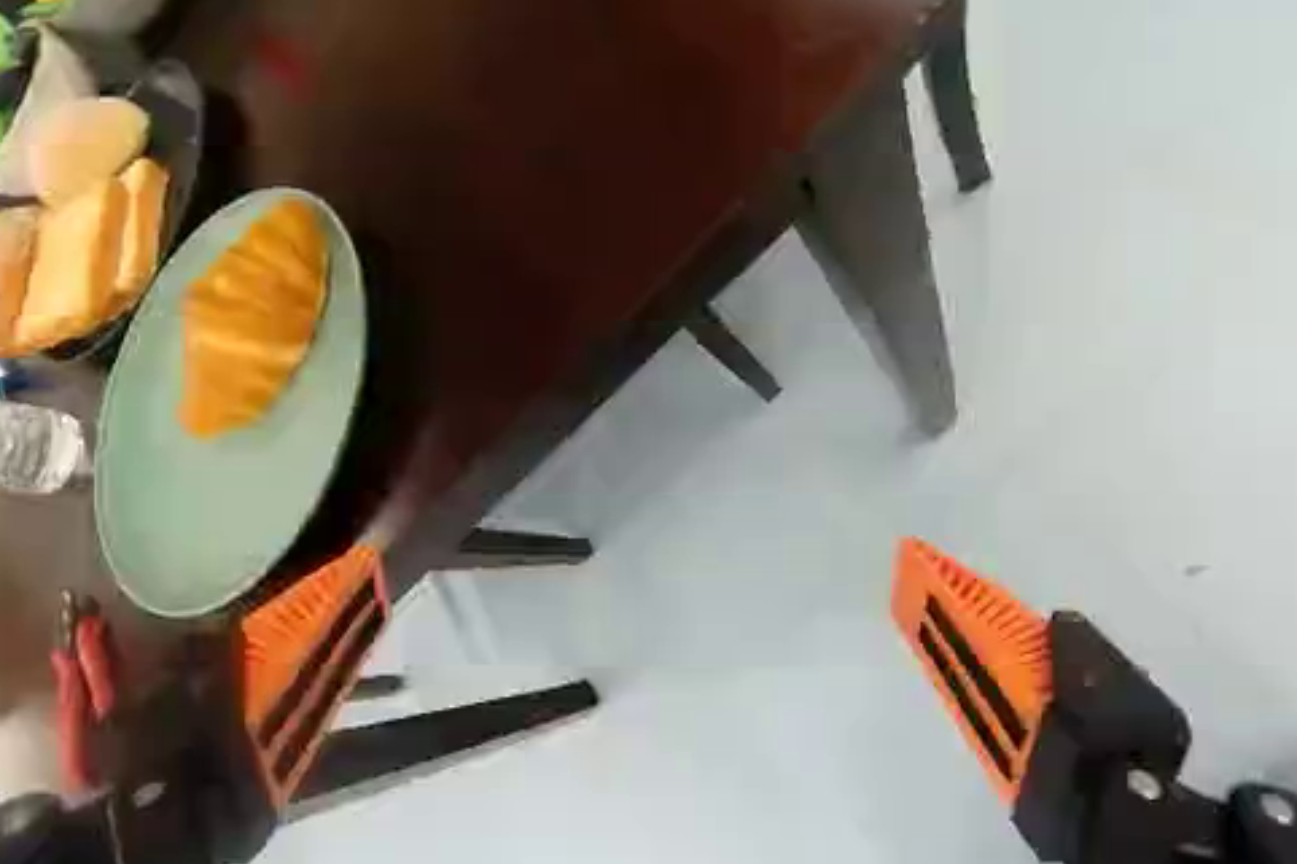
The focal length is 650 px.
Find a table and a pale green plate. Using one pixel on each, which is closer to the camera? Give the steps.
Table: pixel (555, 55), depth: about 31.6 cm
Pale green plate: pixel (197, 491), depth: about 37.2 cm
Depths: 31.6 < 37.2
Closer: table
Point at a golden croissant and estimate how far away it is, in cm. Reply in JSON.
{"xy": [251, 321], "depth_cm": 32.6}
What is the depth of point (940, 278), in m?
0.867
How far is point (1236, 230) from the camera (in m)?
0.723
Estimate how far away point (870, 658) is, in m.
0.796
